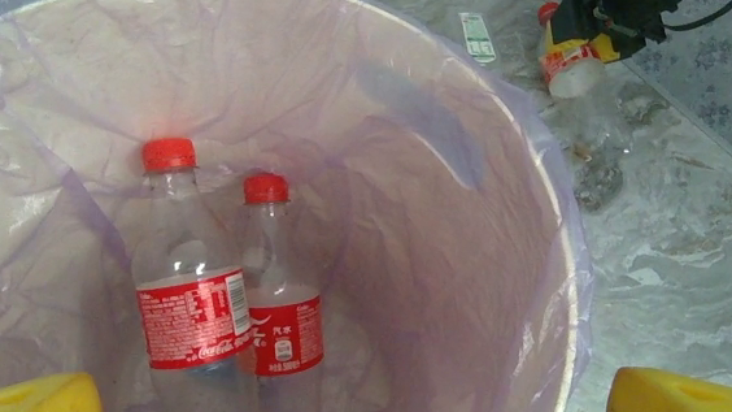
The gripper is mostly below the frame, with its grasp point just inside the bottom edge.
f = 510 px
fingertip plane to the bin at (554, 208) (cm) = 10.0
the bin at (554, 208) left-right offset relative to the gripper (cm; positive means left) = -7.5
